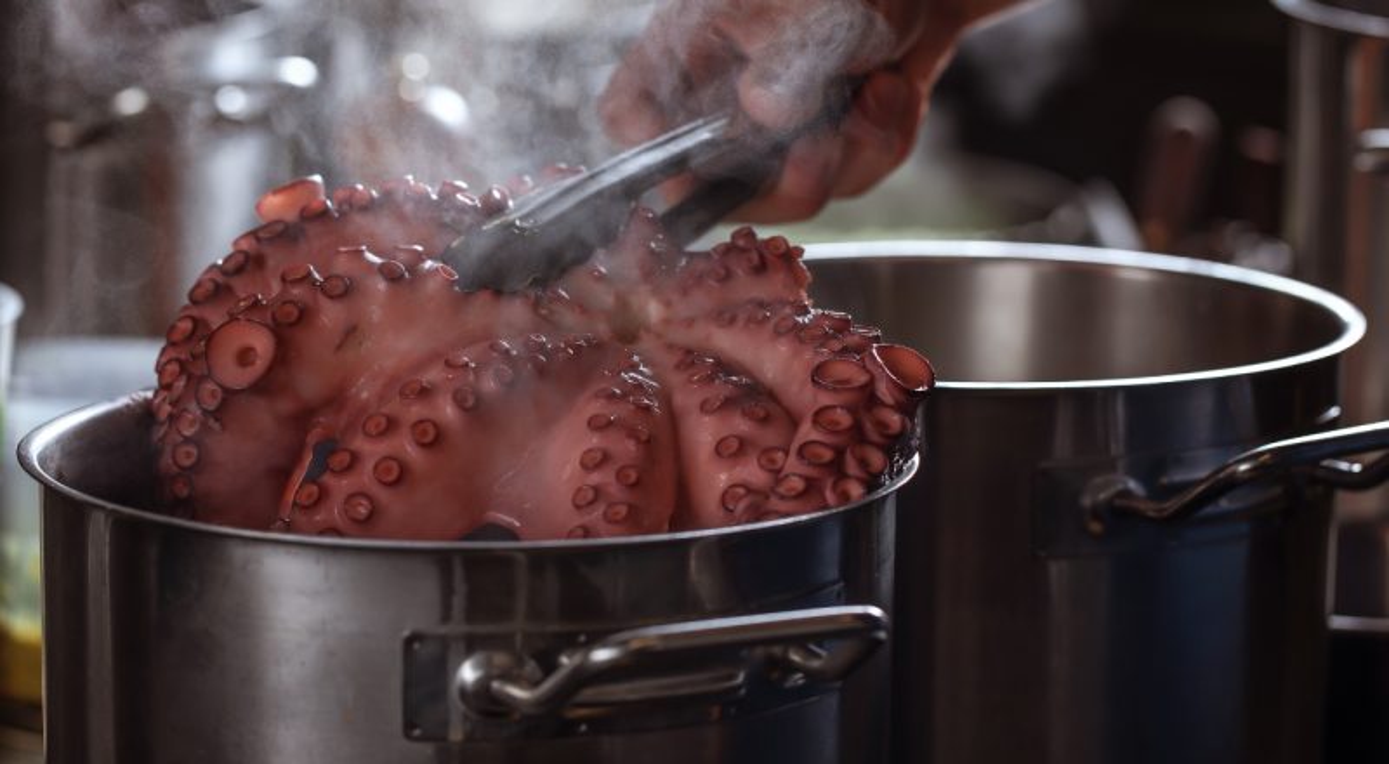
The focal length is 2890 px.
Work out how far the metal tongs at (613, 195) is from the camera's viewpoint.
Estimated at 973 millimetres.
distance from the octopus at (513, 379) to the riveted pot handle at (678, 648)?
133 millimetres
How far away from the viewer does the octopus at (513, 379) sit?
Around 899 millimetres.
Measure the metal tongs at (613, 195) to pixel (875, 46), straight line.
Straight line: 223 millimetres.
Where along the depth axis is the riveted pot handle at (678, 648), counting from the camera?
About 803 millimetres.
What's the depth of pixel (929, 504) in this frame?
Close to 1055 millimetres.
